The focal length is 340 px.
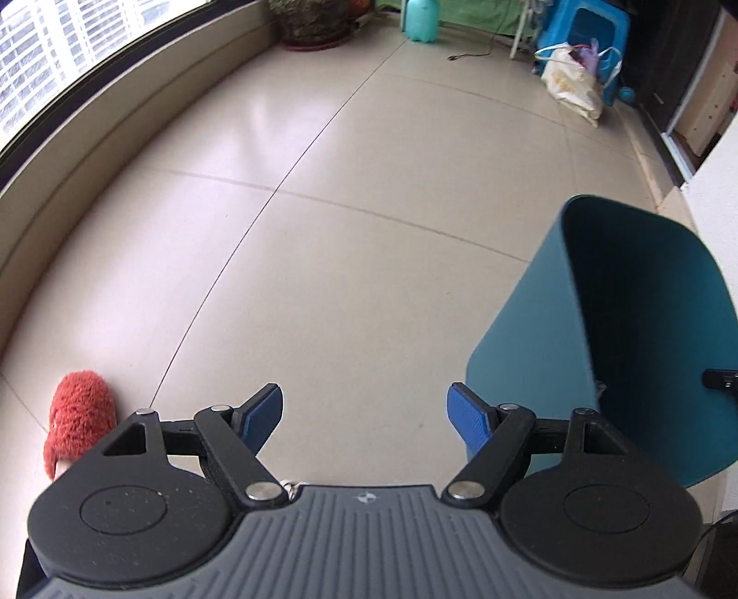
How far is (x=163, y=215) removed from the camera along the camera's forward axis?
56.4 cm

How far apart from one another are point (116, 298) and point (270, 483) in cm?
59.4

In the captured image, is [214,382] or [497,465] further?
[214,382]

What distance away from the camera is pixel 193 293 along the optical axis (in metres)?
0.492

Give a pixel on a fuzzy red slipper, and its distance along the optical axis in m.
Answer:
(81,419), 0.312 m

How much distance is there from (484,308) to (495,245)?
12.6 cm

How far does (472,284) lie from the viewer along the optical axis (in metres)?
0.514

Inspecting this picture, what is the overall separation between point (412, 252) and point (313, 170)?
0.855 feet

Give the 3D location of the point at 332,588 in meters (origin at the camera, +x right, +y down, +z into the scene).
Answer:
(-0.005, 0.041, 0.038)

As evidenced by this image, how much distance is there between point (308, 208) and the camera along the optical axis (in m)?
0.574

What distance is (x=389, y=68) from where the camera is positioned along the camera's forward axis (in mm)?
857

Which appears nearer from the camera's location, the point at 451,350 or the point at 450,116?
the point at 451,350

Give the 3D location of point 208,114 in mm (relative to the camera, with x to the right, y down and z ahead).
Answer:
(-418, -504, 728)

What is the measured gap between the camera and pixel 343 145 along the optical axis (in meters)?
0.660

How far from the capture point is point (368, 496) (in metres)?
0.060

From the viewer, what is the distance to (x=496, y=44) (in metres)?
1.056

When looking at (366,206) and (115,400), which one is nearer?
(115,400)

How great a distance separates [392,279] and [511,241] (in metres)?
0.228
